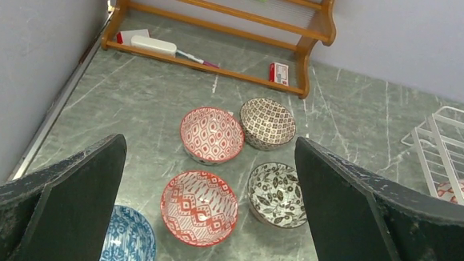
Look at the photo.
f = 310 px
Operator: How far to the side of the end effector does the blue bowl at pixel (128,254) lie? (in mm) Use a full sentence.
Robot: The sideways correction needed to align the end effector with the blue bowl is 121 mm to the left.
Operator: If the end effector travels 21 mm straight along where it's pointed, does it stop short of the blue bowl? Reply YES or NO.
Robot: YES
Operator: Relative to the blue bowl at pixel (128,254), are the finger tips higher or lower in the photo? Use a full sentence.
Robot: The finger tips are higher in the photo.
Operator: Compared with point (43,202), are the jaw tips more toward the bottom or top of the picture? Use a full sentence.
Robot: The jaw tips are nearer the top of the picture than point (43,202).
